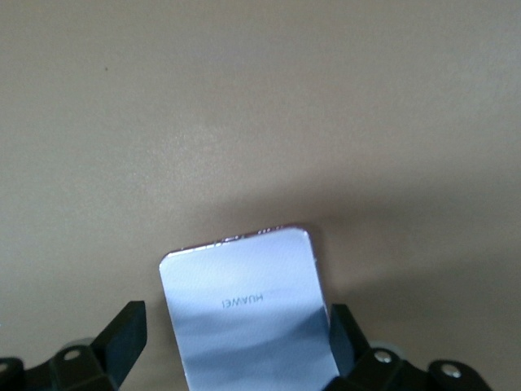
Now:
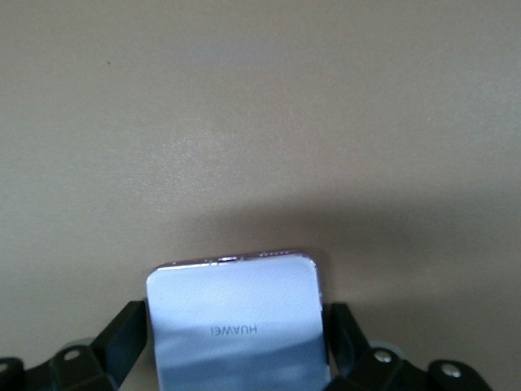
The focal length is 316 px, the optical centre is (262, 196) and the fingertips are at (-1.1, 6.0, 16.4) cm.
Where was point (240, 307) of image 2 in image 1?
[245, 279]
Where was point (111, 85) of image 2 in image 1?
[111, 89]
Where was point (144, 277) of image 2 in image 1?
[155, 262]
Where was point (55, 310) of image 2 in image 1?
[77, 297]
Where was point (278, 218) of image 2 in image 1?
[272, 199]
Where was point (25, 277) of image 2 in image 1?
[48, 269]
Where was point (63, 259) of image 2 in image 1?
[79, 250]
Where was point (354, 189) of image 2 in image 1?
[338, 169]
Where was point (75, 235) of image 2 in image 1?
[88, 228]
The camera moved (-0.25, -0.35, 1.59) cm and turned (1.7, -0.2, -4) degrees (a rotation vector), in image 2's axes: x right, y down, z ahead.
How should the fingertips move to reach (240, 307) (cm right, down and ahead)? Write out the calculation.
Same point in image 1: (245, 279)
Lens distortion: small
With the camera's turn undone = (245, 279) rotated by (-1.7, 0.2, 4) degrees = (240, 288)
Parallax in y = 288 − 307 = -19 px
Pixels from centre = 288 − 196 = 92 px
Depth = (focal length × move down − pixels from centre × move ahead) ÷ parallax = (316 × (-0.35) − 92 × 1.59) ÷ (-19) = (-110.6 − 146.28) ÷ (-19) = -256.88 ÷ (-19) = 13.5 cm
Right of the camera = (x − centre x) × depth ÷ focal length = (240 − 262) × 13.5 ÷ 316 = -0.9 cm
Down from the camera = (y − centre y) × depth ÷ focal length = (307 − 196) × 13.5 ÷ 316 = 4.7 cm
Offset = (right, down, depth) − fingertips = (-0.9, 4.7, 13.5) − (-1.1, 6.0, 16.4) = (0.2, -1.3, -2.9) cm
Between the fingers? maybe
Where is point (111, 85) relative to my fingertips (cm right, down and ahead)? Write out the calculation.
Same point in image 1: (111, 89)
Lens distortion: small
With the camera's turn undone = (111, 89) rotated by (-1.7, 0.2, 4) degrees = (121, 89)
Parallax in x = 121 − 111 = 10 px
Pixels from centre = 121 − 262 = -141 px
Depth = (focal length × move right − pixels from centre × move ahead) ÷ parallax = (316 × (-0.25) − (-141) × 1.59) ÷ 10 = (-79 − (-224.19)) ÷ 10 = 145.19 ÷ 10 = 14.5 cm
Right of the camera = (x − centre x) × depth ÷ focal length = (111 − 262) × 14.5 ÷ 316 = -6.9 cm
Down from the camera = (y − centre y) × depth ÷ focal length = (85 − 196) × 14.5 ÷ 316 = -5.1 cm
Offset = (right, down, depth) − fingertips = (-6.9, -5.1, 14.5) − (-1.1, 6.0, 16.4) = (-5.8, -11.1, -1.9) cm
Between the fingers? no
